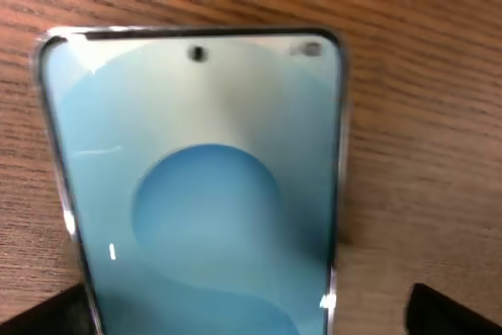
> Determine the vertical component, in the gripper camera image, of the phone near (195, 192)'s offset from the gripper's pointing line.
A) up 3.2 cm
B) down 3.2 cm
A
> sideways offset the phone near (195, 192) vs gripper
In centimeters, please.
left 1.5 cm
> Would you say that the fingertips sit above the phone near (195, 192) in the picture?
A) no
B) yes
A
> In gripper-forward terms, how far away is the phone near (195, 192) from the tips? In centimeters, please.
0.7 cm
